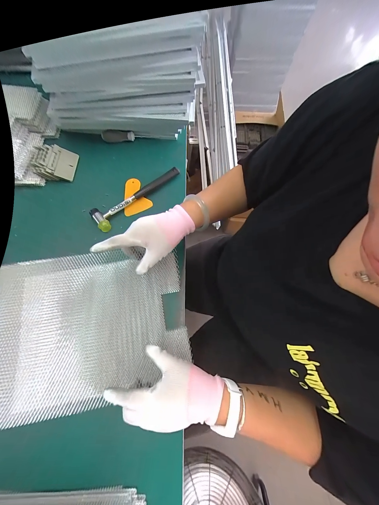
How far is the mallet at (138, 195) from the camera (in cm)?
48.0
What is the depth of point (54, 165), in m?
0.48
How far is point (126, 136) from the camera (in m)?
0.53
